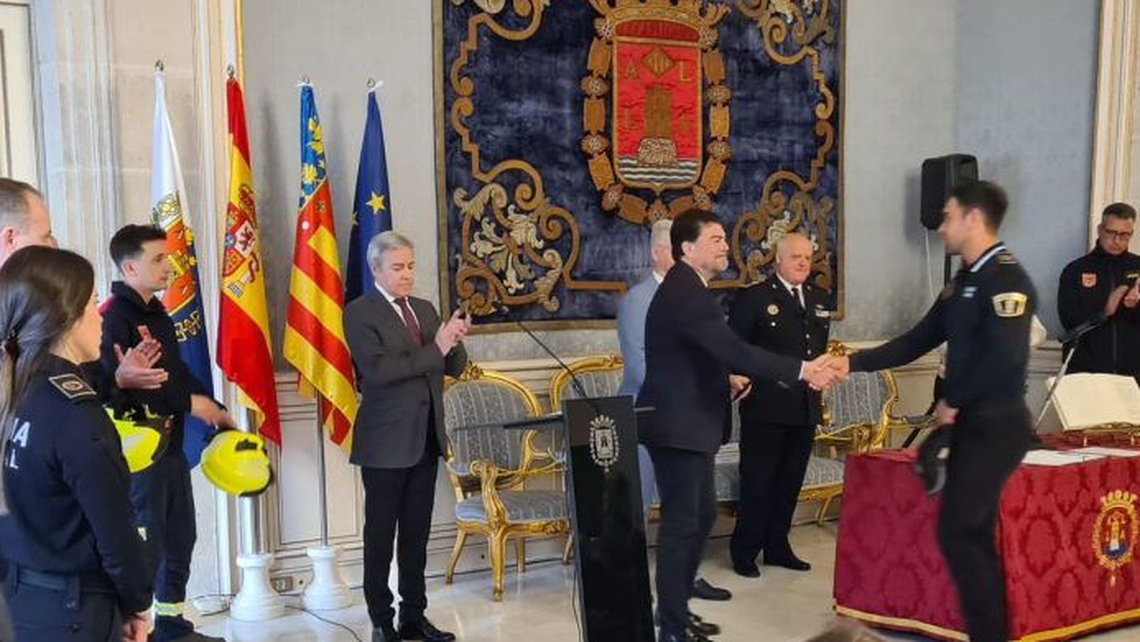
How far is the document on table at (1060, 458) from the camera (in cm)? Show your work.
Edge pixels: (1023, 458), (1098, 458)
Physical size: about 28.8 cm
Apparent size = 1098 - 1023 = 75 px
Focal length: about 1400 px
Distance from the camera = focal length * physical size / apparent size = 1400 * 28.8 / 75 = 537.6 cm
